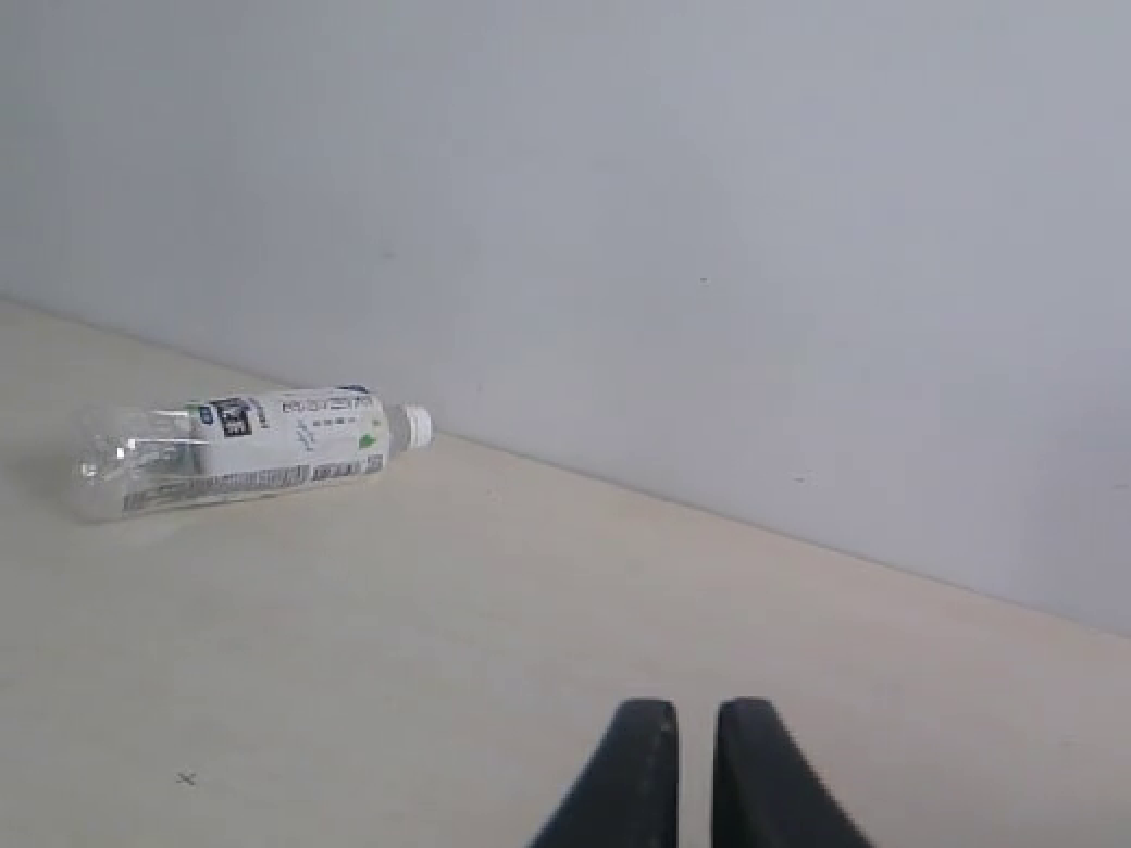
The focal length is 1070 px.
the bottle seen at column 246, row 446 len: 22.4cm.
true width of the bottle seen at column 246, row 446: 6.3cm.
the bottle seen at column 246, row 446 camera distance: 63.8cm.
